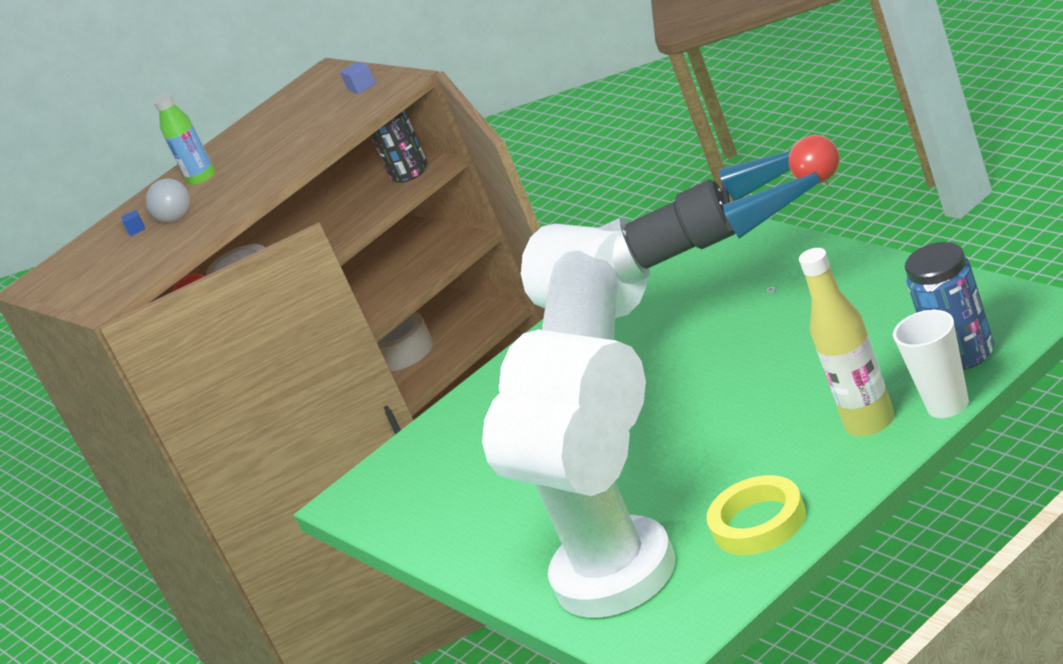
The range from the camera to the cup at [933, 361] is 2.46 metres.
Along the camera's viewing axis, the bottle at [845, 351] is 2.47 metres out.
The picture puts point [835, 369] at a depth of 2.49 metres.
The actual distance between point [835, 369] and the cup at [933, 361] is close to 0.11 metres.
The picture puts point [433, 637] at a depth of 3.56 metres.
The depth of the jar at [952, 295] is 2.51 metres.
